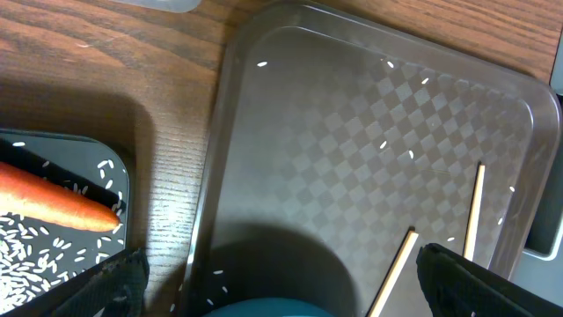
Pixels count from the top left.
The side of the gripper that the carrot seen at 33,198 is on is the left.
The approach-axis offset between the TCP and the carrot seen at 33,198 is 7.0 cm.
